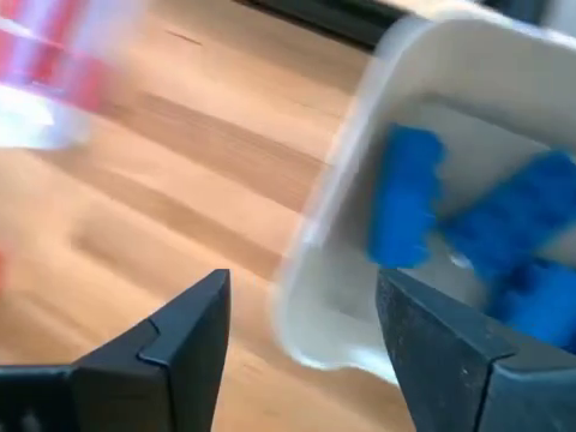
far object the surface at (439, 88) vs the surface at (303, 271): the surface at (439, 88)
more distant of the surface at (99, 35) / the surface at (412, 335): the surface at (99, 35)
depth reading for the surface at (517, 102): 17.9 centimetres
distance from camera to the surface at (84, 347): 24.5 centimetres
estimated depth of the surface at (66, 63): 24.4 centimetres
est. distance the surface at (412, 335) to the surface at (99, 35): 25.5 centimetres
